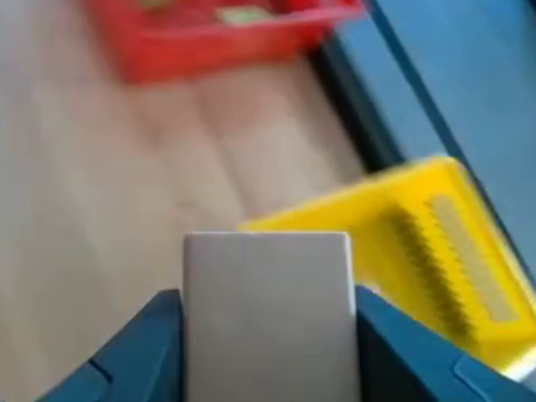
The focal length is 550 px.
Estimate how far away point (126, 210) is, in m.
0.279
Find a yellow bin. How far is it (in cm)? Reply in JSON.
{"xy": [436, 259], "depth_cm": 32.2}
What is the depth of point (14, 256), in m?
0.248
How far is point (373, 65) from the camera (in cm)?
150.1
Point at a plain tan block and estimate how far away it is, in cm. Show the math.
Pixel: (269, 285)
Endpoints: (185, 324), (355, 322)
Size in pixels = √((355 − 185)² + (324 − 322)²) = 170 px
Actual size ≈ 2.8 cm
Depth = focal length × actual size / size in pixels = 550 × 2.8 / 170 = 9.1 cm
